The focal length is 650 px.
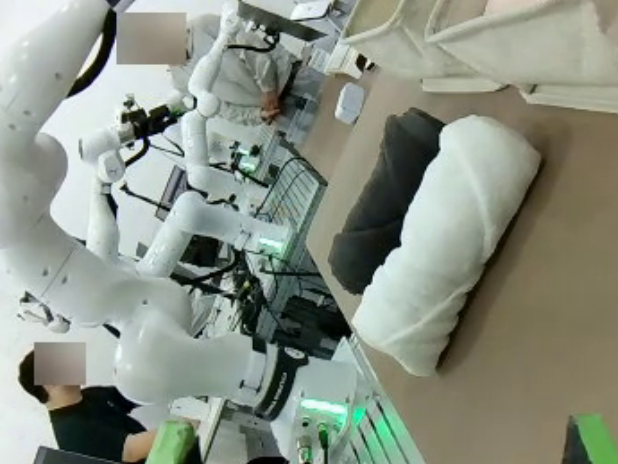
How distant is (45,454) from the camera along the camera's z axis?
1334mm

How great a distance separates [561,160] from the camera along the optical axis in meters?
0.485

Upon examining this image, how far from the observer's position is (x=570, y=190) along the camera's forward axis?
45.6cm

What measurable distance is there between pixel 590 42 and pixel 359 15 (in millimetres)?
554

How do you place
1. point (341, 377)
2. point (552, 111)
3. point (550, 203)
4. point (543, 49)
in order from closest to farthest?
point (543, 49) → point (550, 203) → point (552, 111) → point (341, 377)

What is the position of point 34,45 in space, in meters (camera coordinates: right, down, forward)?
(-0.335, -0.224, 0.718)

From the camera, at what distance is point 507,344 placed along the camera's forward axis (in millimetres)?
459

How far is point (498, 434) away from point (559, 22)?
0.912 feet

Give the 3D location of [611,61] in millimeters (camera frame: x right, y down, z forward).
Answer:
(169, -99, 332)

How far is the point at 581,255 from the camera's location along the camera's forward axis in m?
0.414

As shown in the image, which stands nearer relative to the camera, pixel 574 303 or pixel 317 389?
pixel 574 303

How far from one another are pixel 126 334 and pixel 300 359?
0.289 m

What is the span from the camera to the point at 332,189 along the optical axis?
119.0cm

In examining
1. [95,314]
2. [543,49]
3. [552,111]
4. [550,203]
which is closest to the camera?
[543,49]

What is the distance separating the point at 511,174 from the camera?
0.483 m

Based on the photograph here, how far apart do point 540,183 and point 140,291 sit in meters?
0.697

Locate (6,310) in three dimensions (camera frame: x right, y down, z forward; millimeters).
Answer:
(-2767, 675, 5447)

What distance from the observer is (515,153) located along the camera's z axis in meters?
0.483

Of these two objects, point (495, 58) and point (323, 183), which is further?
point (323, 183)

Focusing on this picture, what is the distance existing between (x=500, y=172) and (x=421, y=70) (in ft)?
1.011

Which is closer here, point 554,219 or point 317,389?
point 554,219

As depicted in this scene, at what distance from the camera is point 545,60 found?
39.8cm

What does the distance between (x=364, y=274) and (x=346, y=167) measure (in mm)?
465
